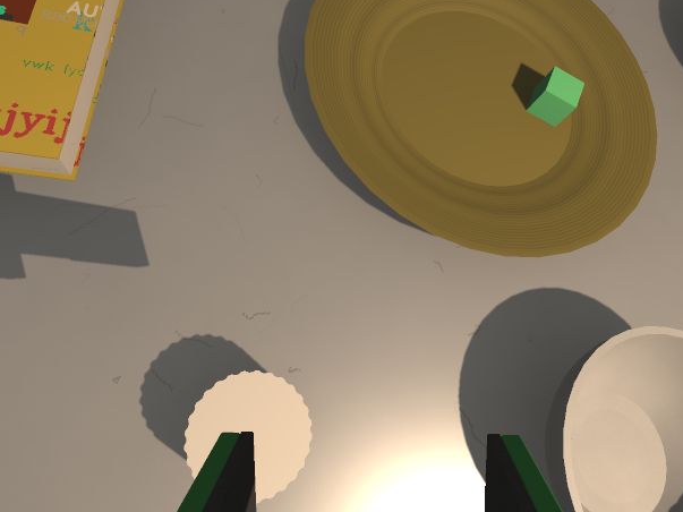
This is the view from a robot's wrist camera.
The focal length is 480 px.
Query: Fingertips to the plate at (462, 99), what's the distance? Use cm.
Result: 21.4
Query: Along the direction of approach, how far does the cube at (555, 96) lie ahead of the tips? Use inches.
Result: 7.2
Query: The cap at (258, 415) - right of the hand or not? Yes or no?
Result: No
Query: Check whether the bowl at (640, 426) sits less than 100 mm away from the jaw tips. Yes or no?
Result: No
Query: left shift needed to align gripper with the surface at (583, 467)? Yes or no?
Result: No
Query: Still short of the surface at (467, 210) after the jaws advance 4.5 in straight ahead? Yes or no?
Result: Yes
